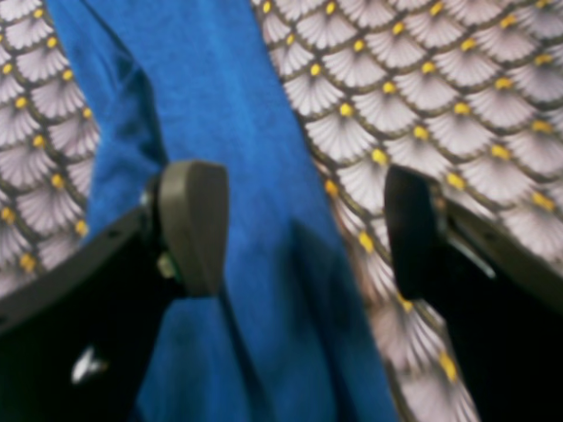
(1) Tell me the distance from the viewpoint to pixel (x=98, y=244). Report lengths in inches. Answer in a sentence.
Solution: Looking through the camera, pixel (x=98, y=244) is about 3.0 inches away.
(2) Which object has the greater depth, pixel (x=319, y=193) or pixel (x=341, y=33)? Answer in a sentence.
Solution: Between pixel (x=319, y=193) and pixel (x=341, y=33), the more distant from the lens is pixel (x=341, y=33).
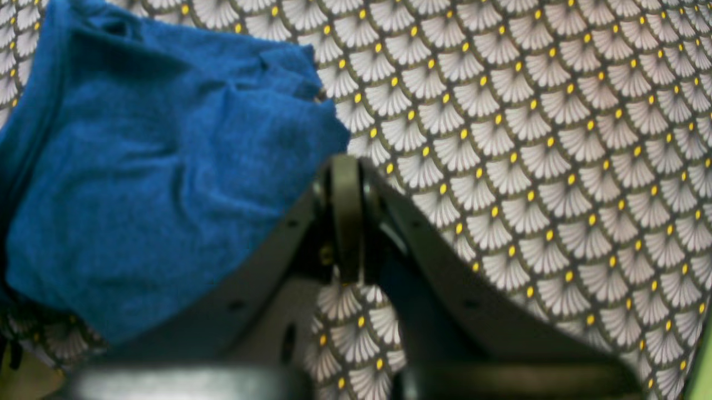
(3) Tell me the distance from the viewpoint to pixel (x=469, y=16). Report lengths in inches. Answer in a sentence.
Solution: Looking through the camera, pixel (x=469, y=16) is about 8.3 inches away.
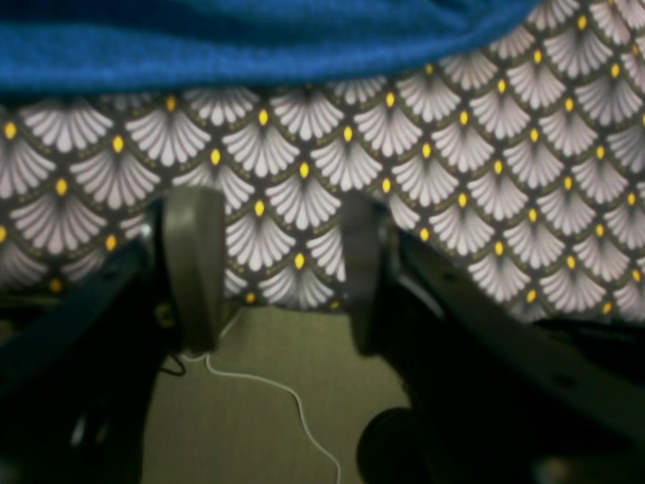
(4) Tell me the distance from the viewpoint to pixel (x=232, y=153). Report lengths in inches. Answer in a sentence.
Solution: Looking through the camera, pixel (x=232, y=153) is about 6.5 inches away.
